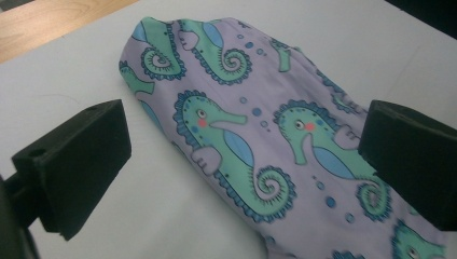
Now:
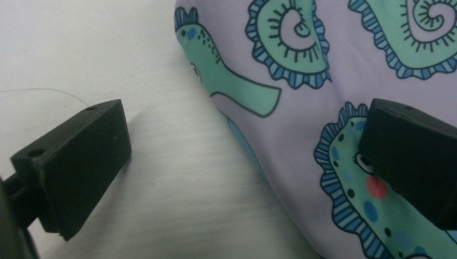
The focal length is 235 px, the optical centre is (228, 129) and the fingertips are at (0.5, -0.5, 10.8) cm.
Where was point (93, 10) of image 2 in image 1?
[81, 60]
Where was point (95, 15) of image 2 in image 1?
[82, 63]
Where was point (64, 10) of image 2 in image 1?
[67, 60]
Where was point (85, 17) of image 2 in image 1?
[77, 63]
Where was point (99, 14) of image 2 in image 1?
[84, 62]
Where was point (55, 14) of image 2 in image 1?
[62, 62]
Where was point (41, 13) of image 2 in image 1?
[55, 61]
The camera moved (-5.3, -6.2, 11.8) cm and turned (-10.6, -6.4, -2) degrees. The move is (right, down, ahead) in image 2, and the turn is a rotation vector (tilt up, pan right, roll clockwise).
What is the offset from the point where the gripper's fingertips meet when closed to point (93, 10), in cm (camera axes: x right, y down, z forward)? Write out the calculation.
Same point in image 1: (81, 60)
Lens distortion: small, but the shift is too small to rely on once the turn is undone
Estimated depth: about 11.5 cm
Right of the camera = (x - centre x) * depth / focal length = (93 - 228) * 11.5 / 235 = -6.6 cm
Down from the camera = (y - centre y) * depth / focal length = (10 - 129) * 11.5 / 235 = -5.8 cm
From the fingertips = (right, down, depth) - fingertips = (-6.6, -5.8, 11.5) - (0.5, -0.5, 10.8) = (-7.1, -5.3, 0.7) cm
Would the fingertips close on that exact spot? no
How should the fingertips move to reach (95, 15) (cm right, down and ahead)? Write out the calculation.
Same point in image 1: (82, 63)
Lens distortion: small, but the shift is too small to rely on once the turn is undone
Estimated depth: about 11.4 cm
Right of the camera = (x - centre x) * depth / focal length = (95 - 228) * 11.4 / 235 = -6.5 cm
Down from the camera = (y - centre y) * depth / focal length = (15 - 129) * 11.4 / 235 = -5.5 cm
From the fingertips = (right, down, depth) - fingertips = (-6.5, -5.5, 11.4) - (0.5, -0.5, 10.8) = (-7.0, -5.0, 0.6) cm
Would the fingertips close on that exact spot? no
